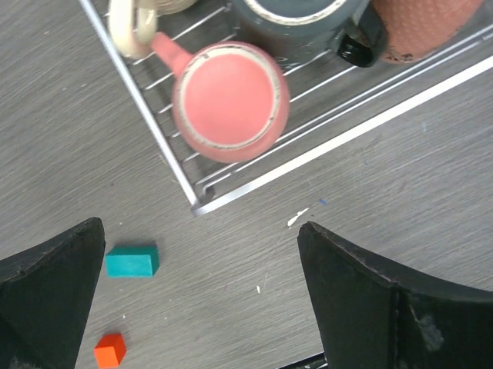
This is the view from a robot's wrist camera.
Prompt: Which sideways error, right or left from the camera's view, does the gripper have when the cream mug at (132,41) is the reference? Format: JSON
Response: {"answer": "right"}

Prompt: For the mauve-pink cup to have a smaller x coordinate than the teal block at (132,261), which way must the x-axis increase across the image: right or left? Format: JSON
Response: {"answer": "left"}

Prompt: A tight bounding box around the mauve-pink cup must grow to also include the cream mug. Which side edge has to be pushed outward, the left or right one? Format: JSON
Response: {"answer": "left"}

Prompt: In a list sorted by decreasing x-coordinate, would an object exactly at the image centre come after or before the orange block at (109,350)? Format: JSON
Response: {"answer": "before"}

